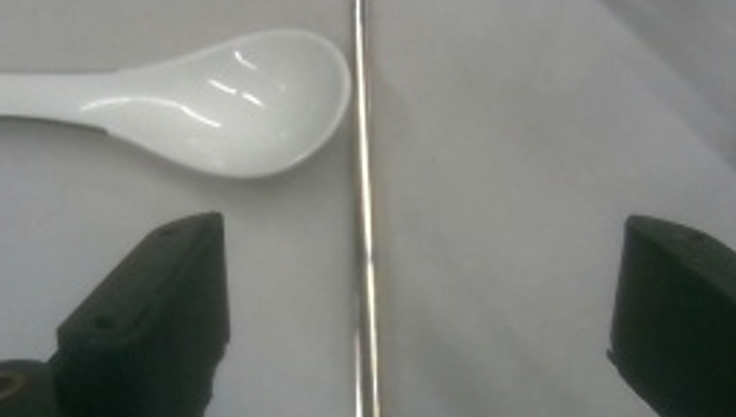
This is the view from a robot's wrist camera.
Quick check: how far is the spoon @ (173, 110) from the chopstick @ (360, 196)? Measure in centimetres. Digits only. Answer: 5.6
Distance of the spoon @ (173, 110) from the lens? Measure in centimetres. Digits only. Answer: 16.8
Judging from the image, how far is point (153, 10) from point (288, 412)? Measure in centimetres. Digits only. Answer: 12.6
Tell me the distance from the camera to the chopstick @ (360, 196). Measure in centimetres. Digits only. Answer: 17.4
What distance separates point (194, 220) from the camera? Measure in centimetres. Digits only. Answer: 9.6
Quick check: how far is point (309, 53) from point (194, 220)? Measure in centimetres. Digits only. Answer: 8.1
